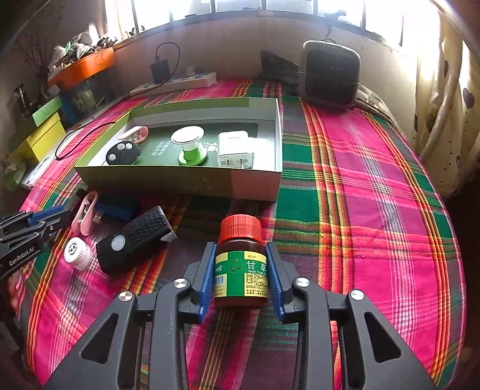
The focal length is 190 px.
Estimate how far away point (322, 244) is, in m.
0.127
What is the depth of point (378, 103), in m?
0.297
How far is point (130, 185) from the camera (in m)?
0.164
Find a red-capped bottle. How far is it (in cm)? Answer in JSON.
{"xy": [240, 282], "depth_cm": 8.7}
